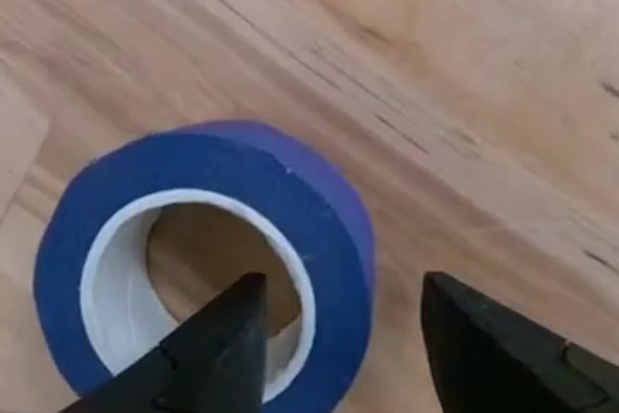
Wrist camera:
Depth estimate for the purple-blue tape roll located at (203, 283), please. (Unit: centimeters) Round it. Say it as you would aloud. Twelve centimetres.
From the jaws, how far left or right is the purple-blue tape roll located at (203, 283)? (Unit: centimeters) Round it. Say it as you would aloud. Three centimetres left.
